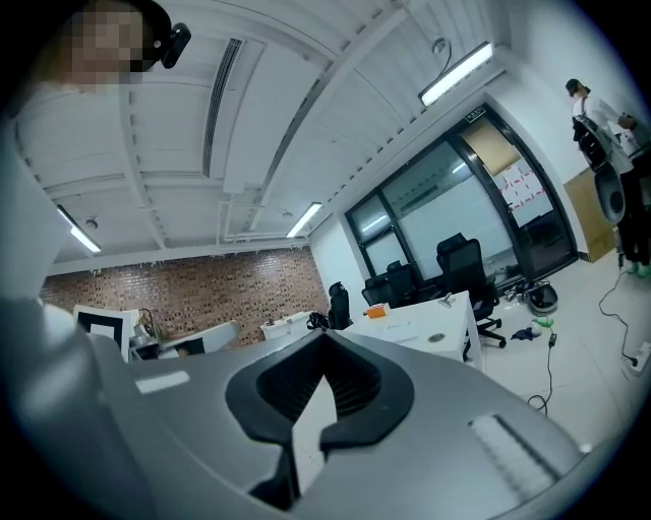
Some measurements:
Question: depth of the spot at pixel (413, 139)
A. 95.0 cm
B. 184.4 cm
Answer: B

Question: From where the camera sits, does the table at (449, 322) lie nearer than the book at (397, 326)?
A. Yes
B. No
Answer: A

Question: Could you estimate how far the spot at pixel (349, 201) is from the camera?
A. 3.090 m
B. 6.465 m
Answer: A

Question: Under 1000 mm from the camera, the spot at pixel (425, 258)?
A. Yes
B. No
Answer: B

